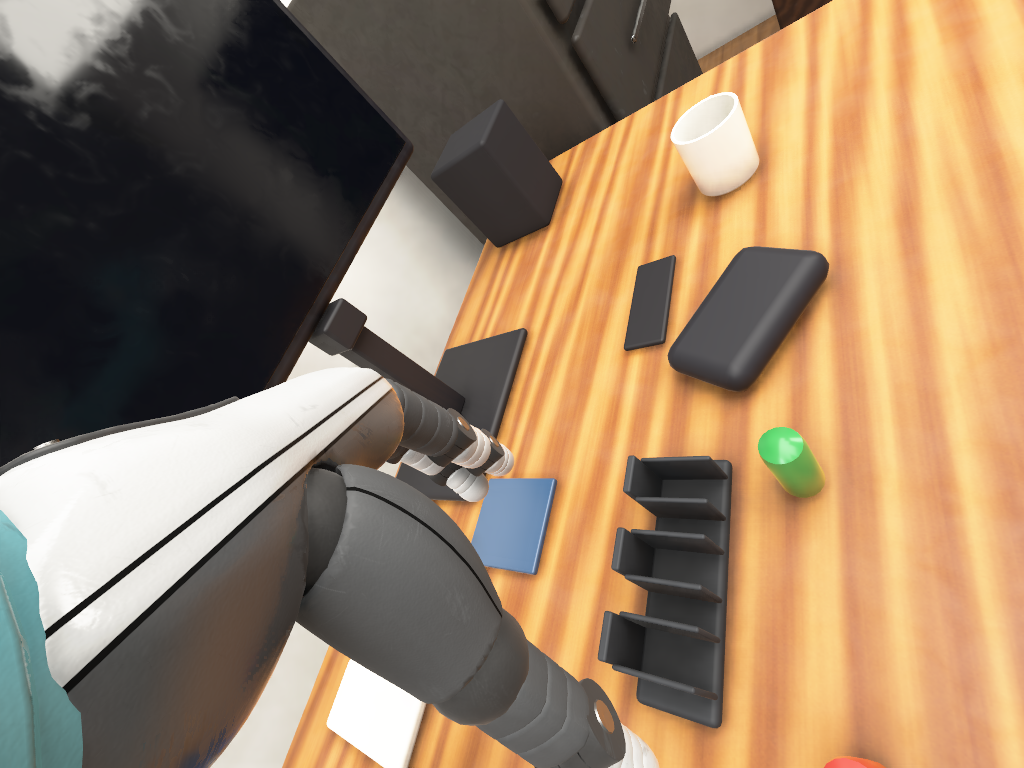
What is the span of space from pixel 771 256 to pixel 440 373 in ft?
1.611

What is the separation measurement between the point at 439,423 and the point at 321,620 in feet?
0.278

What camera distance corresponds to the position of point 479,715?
0.090m

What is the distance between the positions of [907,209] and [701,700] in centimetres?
43.9

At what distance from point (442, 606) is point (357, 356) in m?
0.515

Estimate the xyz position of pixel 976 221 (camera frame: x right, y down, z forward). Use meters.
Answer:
(0.368, -0.129, 0.374)

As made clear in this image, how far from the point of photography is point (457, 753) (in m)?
0.422

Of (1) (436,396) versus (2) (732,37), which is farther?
(2) (732,37)

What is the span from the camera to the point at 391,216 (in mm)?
1202

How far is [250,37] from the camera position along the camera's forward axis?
1.671ft

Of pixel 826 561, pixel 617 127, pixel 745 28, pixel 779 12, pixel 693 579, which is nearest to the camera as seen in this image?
pixel 826 561

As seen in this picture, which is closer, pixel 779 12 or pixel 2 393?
pixel 2 393

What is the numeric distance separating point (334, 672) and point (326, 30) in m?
1.076

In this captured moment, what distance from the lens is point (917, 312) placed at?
0.367m

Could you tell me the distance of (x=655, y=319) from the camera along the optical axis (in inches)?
20.84

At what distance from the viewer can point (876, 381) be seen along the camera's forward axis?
0.360 metres

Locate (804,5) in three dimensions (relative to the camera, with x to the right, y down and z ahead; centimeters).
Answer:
(88.7, -114.8, 143.0)

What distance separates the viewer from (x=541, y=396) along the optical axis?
1.961ft

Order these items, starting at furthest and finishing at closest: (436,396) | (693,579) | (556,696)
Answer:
(436,396)
(693,579)
(556,696)

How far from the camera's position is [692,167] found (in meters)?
0.559

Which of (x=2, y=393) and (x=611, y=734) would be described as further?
(x=2, y=393)

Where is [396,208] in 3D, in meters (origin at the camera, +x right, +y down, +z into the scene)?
(-0.298, -0.453, 1.217)

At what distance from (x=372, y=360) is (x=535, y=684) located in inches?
20.08
